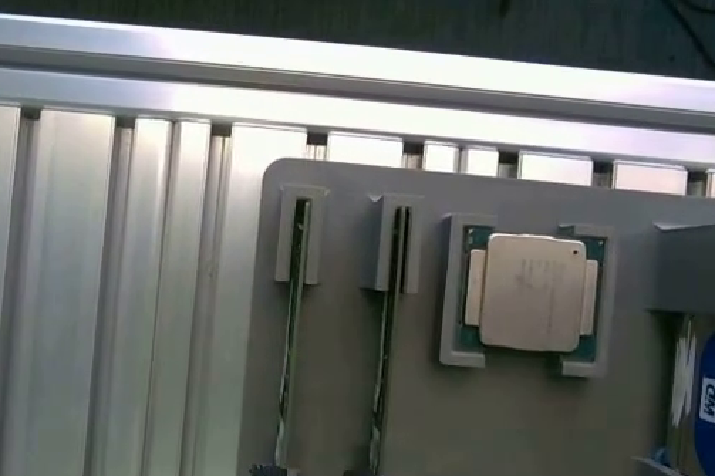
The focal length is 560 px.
the square silver processor aperture needed: 5 centimetres
